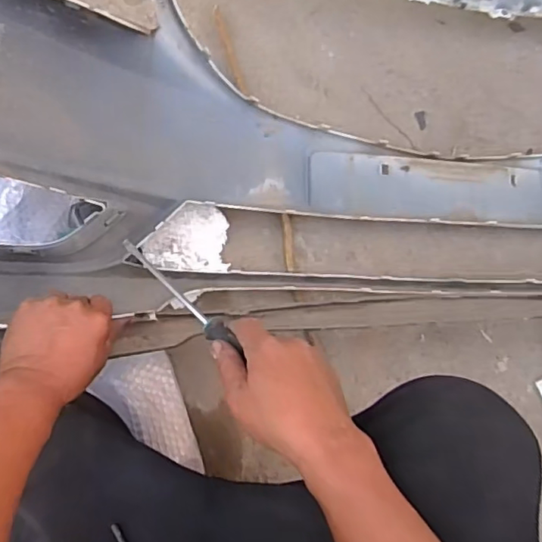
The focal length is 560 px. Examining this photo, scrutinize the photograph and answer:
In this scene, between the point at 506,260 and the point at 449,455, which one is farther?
the point at 506,260

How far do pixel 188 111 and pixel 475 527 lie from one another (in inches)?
21.76

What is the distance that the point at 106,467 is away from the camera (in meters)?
0.558

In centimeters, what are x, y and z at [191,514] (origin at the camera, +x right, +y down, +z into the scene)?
(-7.7, 22.4, 52.1)

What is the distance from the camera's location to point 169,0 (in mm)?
680

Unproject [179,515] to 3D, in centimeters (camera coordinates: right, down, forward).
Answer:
(-9.0, 22.8, 52.3)

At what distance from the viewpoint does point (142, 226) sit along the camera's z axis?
2.323ft

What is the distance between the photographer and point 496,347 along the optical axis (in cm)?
93.5

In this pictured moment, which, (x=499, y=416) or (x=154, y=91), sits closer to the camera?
(x=499, y=416)

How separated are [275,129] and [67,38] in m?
0.321

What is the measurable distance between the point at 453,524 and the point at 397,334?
17.44 inches

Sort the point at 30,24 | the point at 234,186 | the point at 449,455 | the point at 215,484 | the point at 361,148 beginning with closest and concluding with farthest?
1. the point at 449,455
2. the point at 215,484
3. the point at 30,24
4. the point at 234,186
5. the point at 361,148

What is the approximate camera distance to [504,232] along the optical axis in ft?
3.087

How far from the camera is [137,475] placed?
0.552 meters

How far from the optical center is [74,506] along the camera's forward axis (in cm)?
53.8

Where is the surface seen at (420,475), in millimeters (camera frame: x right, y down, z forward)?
(112, 160, 472)

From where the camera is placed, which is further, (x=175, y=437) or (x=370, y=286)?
(x=370, y=286)

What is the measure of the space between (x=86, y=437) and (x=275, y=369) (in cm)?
24.4

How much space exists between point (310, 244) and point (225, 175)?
176 mm

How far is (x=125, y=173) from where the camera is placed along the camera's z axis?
682mm

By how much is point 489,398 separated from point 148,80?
0.515 meters

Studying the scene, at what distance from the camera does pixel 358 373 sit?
2.838 ft

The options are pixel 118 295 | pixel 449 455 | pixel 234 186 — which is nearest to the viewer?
pixel 449 455
